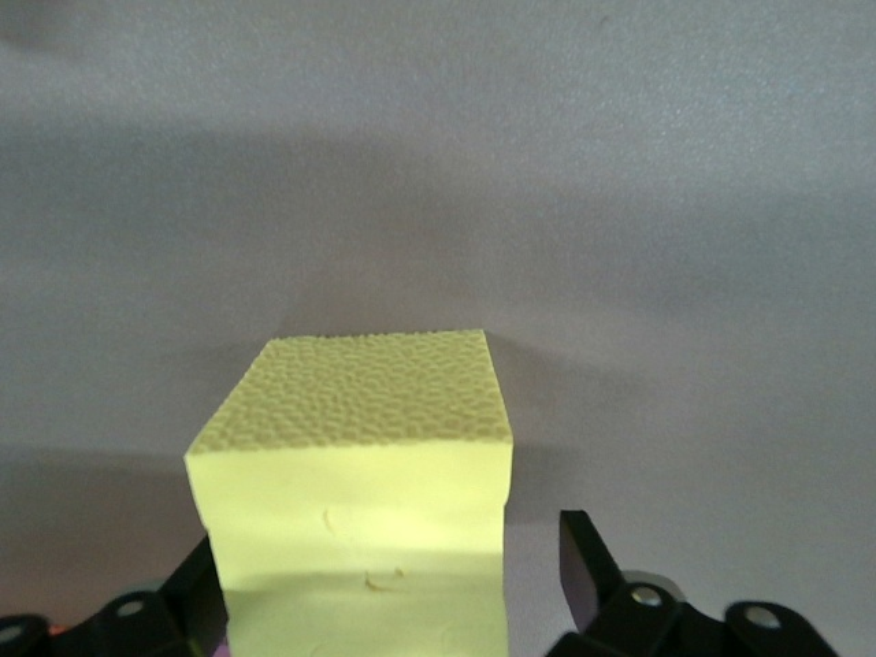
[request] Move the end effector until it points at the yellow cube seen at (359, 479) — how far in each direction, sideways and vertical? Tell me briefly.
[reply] 0.005 metres left and 0.040 metres up, then it's aligned.
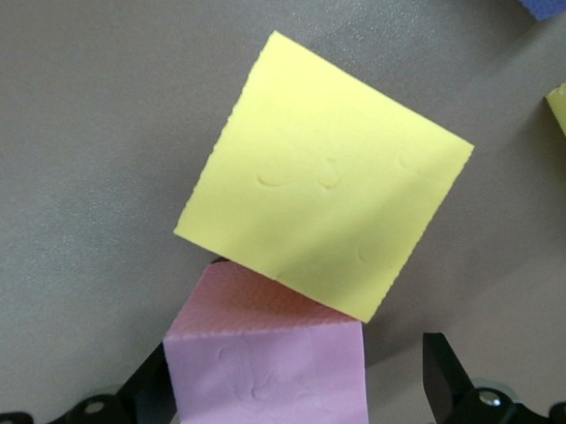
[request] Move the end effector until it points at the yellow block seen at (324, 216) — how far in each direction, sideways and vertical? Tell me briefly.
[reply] 0.008 metres right and 0.060 metres up, then it's aligned.
